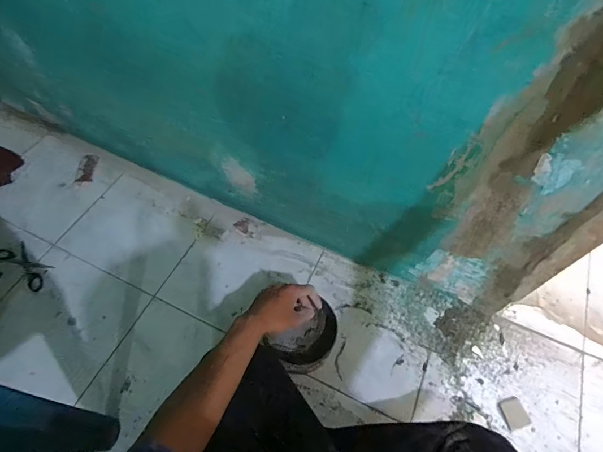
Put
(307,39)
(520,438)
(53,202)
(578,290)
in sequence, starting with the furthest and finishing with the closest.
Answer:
(53,202)
(578,290)
(520,438)
(307,39)

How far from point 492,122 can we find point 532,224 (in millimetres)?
199

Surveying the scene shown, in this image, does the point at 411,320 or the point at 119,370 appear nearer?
the point at 119,370

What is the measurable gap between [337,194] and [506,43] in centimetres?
38.8

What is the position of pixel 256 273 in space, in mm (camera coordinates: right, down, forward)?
(-107, 113, 851)

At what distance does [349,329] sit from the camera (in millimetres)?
787

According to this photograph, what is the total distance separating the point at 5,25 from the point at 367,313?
101.6 centimetres

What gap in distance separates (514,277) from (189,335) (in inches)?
26.06

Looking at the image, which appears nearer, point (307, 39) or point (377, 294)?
point (307, 39)

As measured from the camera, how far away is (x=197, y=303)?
2.635 feet

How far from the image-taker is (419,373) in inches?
29.37

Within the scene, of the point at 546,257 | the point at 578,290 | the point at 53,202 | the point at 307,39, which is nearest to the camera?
the point at 307,39

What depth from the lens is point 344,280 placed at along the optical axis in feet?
2.78

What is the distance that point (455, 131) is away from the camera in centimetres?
49.7

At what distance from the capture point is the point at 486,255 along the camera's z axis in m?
0.67

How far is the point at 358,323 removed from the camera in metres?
0.79

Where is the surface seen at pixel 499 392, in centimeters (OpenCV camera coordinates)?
(39.9, 33.6, 73.0)

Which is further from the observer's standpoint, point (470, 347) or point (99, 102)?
point (99, 102)

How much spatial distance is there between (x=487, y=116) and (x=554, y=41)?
10.6 centimetres

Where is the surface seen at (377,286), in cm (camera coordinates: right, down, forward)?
(17.6, 14.2, 84.2)

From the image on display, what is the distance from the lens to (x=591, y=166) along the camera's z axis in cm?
44.9

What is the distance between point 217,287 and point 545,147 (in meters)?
0.67

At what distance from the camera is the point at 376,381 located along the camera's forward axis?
741 millimetres
